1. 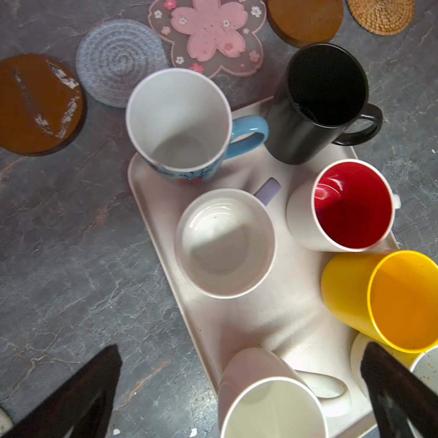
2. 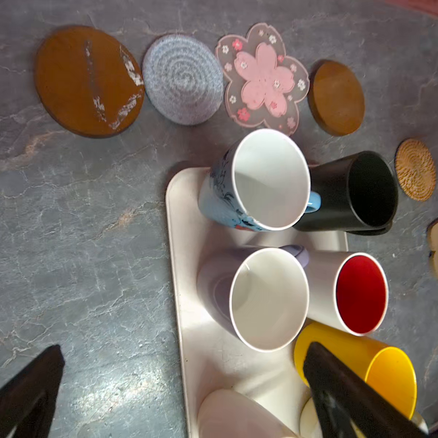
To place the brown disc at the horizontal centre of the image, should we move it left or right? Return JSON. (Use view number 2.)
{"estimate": "right"}

